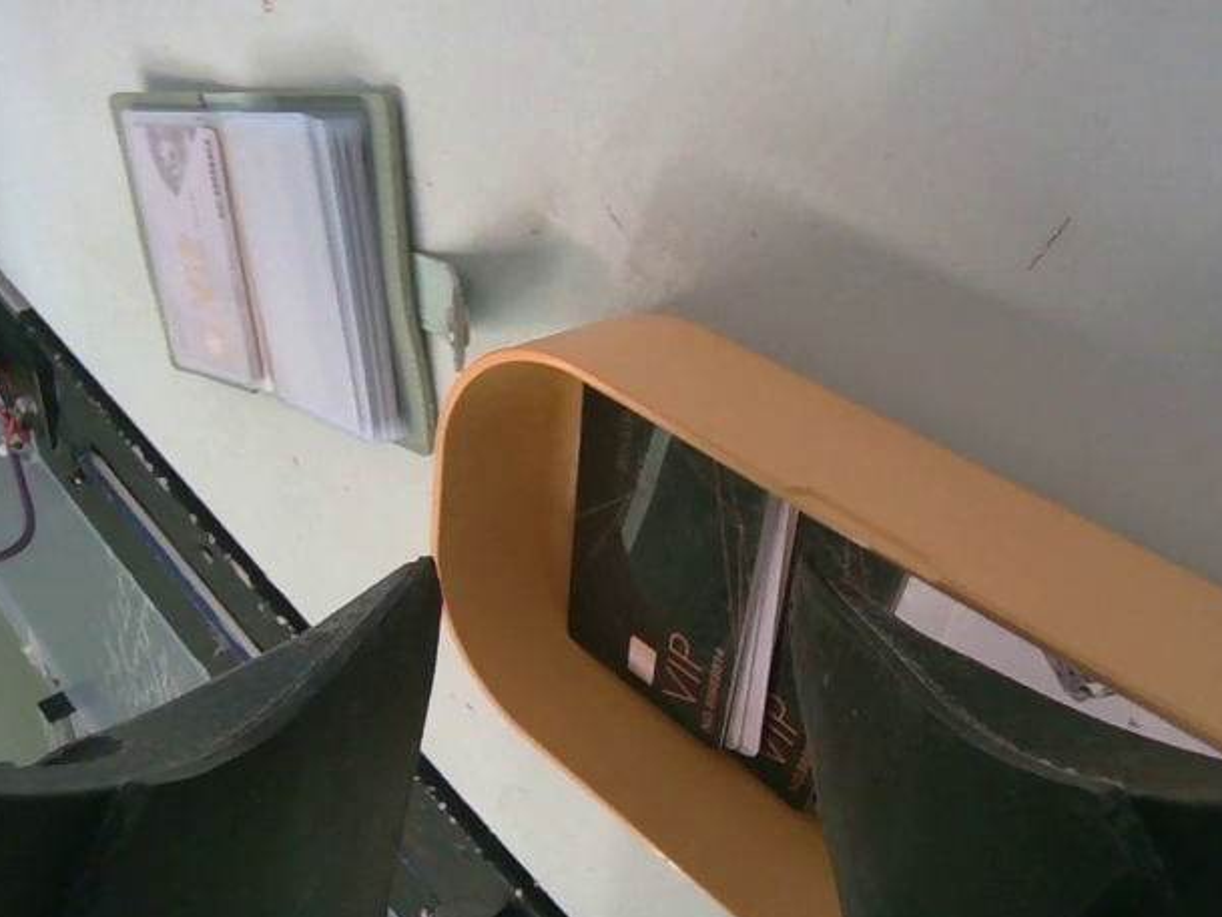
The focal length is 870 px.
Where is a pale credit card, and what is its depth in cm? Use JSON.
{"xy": [173, 145], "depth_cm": 29.2}
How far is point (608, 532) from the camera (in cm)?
20.4
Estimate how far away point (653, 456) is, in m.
0.185
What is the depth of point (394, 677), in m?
0.117
